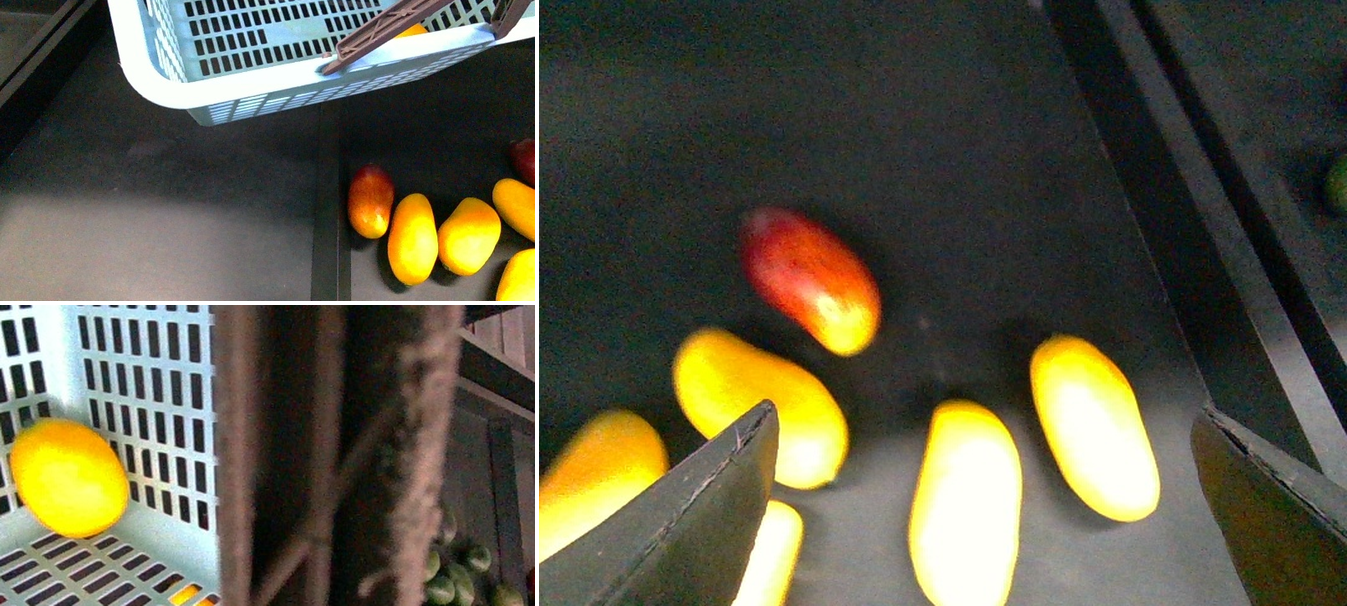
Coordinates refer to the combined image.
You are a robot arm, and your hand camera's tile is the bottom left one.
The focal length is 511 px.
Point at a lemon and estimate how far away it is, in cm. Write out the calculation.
Pixel: (69, 476)
Edge pixels: (37, 422), (101, 532)
Size in the image = sqrt((101 - 37)**2 + (532 - 422)**2) = 127 px
Actual size ~ 7.5 cm
Depth = focal length * actual size / size in the image = 511 * 7.5 / 127 = 30.2 cm
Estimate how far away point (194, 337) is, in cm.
25.2
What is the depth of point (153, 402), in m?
0.283
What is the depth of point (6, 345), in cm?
29.2
